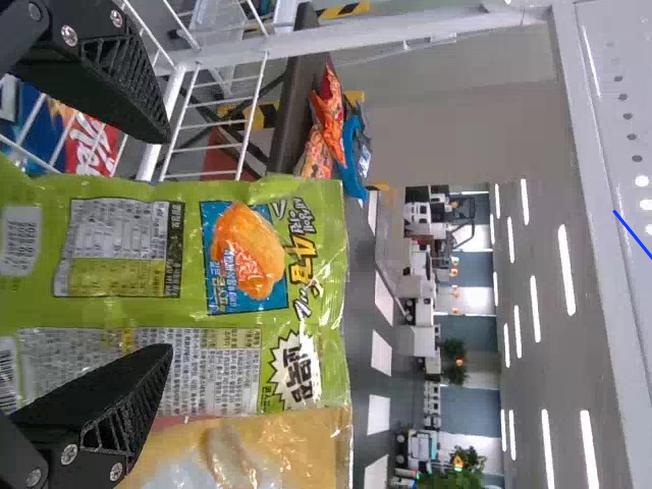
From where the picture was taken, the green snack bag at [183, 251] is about 228 mm away.
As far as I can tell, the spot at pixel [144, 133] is 147 mm from the camera.
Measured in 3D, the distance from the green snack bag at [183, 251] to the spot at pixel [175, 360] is 63 mm.
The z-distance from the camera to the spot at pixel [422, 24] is 336 mm.
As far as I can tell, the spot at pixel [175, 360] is 228 mm from the camera.
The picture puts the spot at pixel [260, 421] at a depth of 215 mm.
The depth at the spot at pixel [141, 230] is 223 mm.
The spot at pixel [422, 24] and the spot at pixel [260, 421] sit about 326 mm from each other.
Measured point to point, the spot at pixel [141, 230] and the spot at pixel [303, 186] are 104 mm apart.
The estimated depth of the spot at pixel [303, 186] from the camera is 271 mm.
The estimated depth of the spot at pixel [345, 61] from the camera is 1853 mm.
